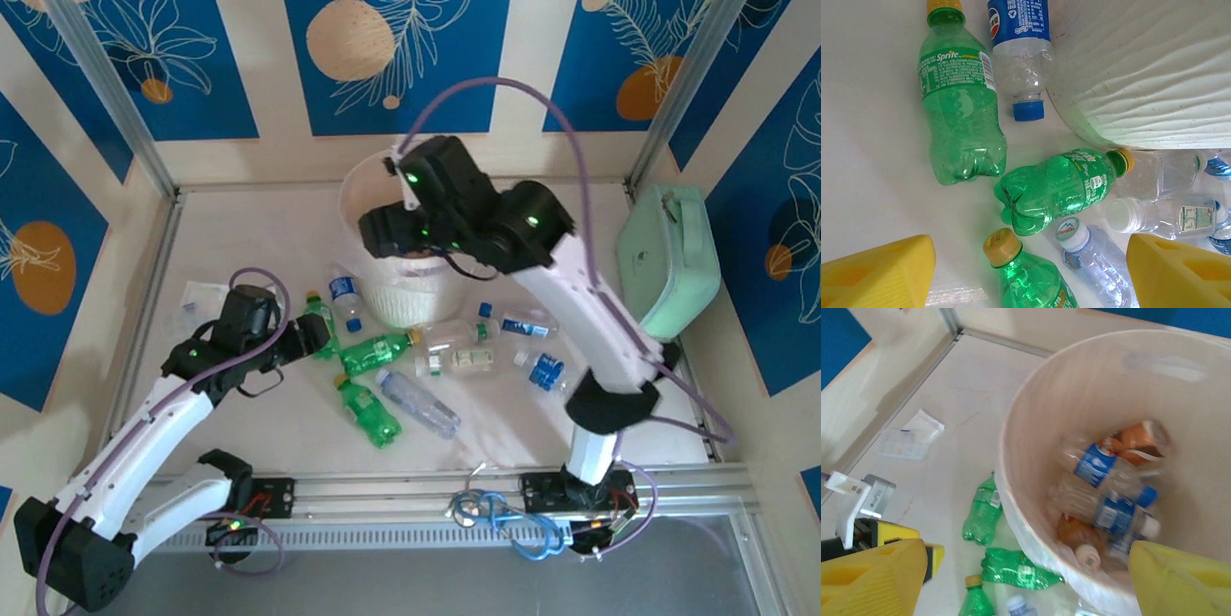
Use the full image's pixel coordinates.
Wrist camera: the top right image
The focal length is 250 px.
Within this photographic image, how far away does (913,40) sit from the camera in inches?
8.84

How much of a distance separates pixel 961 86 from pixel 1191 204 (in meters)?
0.310

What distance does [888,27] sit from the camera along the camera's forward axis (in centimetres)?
21.5

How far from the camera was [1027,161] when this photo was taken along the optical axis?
27.1 cm

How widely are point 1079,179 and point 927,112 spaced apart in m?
0.141

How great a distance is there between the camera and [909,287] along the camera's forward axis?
0.076 metres

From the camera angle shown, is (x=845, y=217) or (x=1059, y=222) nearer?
(x=845, y=217)

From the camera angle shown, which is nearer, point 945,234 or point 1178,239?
point 945,234

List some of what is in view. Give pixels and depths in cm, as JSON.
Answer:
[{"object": "worktop", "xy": [872, 128], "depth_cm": 20.5}]

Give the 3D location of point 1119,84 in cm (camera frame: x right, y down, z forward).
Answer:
(7.6, -5.6, 20.5)

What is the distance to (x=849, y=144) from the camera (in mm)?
197

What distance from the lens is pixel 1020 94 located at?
0.794 ft

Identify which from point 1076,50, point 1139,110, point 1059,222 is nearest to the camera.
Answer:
point 1139,110

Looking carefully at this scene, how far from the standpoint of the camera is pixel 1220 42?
0.449ft

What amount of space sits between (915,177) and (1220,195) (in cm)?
51.9

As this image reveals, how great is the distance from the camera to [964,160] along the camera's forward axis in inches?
7.08

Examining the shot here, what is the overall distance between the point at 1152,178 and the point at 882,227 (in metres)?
0.272

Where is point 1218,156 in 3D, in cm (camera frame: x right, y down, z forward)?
(28.7, 0.4, 37.3)
